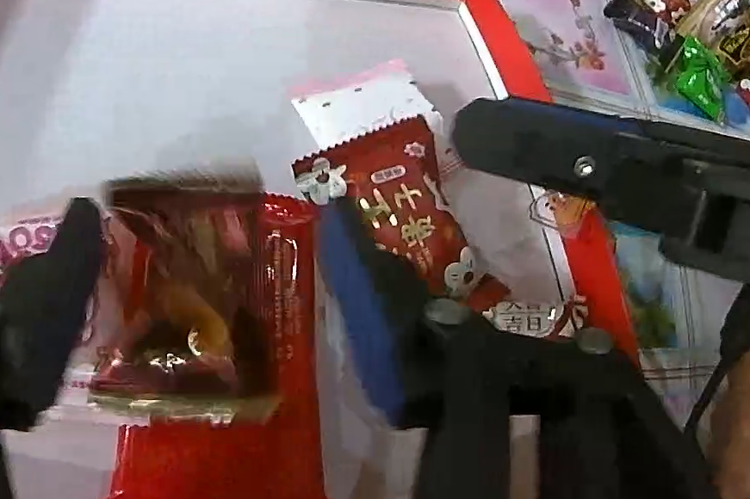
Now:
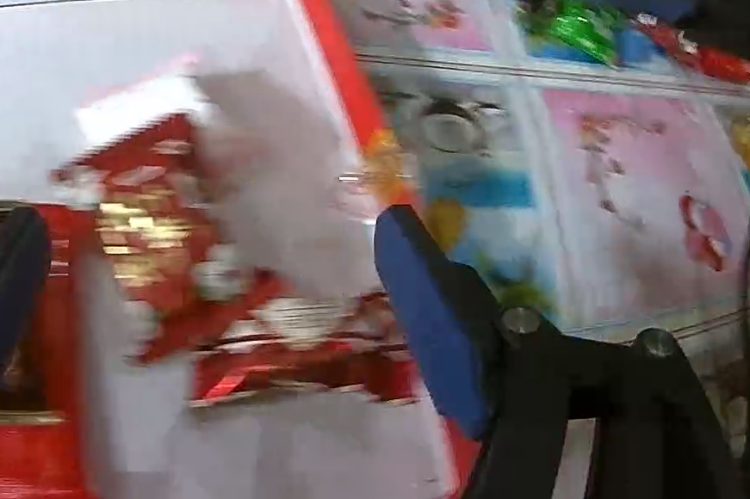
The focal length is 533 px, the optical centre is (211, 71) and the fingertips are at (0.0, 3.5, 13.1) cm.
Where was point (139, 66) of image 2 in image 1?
[339, 65]
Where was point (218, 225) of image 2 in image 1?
[460, 228]
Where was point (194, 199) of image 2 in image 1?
[439, 201]
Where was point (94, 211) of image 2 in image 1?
[334, 205]
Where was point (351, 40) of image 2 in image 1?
[533, 69]
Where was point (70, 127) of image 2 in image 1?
[276, 117]
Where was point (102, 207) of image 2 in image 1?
[347, 202]
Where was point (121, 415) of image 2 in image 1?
[350, 413]
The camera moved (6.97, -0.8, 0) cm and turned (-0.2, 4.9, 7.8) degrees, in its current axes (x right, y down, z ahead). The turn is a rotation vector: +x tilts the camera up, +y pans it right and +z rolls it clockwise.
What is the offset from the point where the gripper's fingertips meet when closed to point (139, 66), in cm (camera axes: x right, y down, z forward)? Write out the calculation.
Match in image 1: (339, 65)
Lens distortion: small
Corrected for the turn = (339, 65) rotated by (0.2, -4.9, -7.8) degrees = (290, 49)
Shift in x = 290 − 139 = 151 px
Pixels from centre = 290 − 211 = 79 px
Depth = (focal length × move right − pixels from centre × move ahead) ÷ shift = (533 × 6.97 − 79 × 0) ÷ 151 = (3715.01 − 0) ÷ 151 = 3715.01 ÷ 151 = 24.6 cm
Right of the camera = (x − centre x) × depth ÷ focal length = (139 − 211) × 24.6 ÷ 533 = -3.3 cm
Down from the camera = (y − centre y) × depth ÷ focal length = (66 − 71) × 24.6 ÷ 533 = -0.2 cm
From the fingertips = (right, down, depth) − fingertips = (-3.3, -0.2, 24.6) − (0.0, 3.5, 13.1) = (-3.3, -3.7, 11.5) cm
Between the fingers? no
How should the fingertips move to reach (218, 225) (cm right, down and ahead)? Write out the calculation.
Match in image 1: (460, 228)
Lens distortion: too large to triangulate
Estimated depth ≈ 15.6 cm
Right of the camera ≈ 0.2 cm
Down from the camera ≈ 4.7 cm
From the fingertips = (right, down, depth) − fingertips = (0.2, 4.7, 15.6) − (0.0, 3.5, 13.1) = (0.2, 1.2, 2.5) cm
Between the fingers? no
